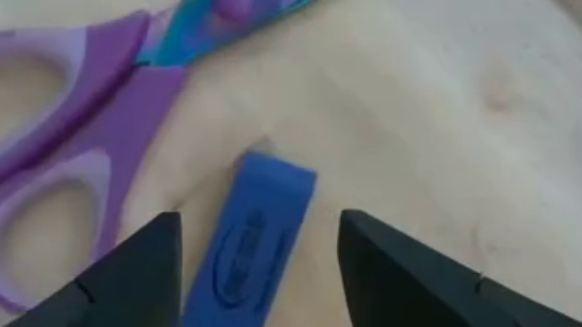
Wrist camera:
Question: Which side edge of the image, left or right, would the purple-handled scissors reach first if pushed sideways along the shortest route out?
Answer: left

Question: With x counting up from the image's left edge, would assigning the purple-handled scissors's x to the small blue-purple block located at (249, 265) by mistake give an x that is too large or too small?
Answer: too small

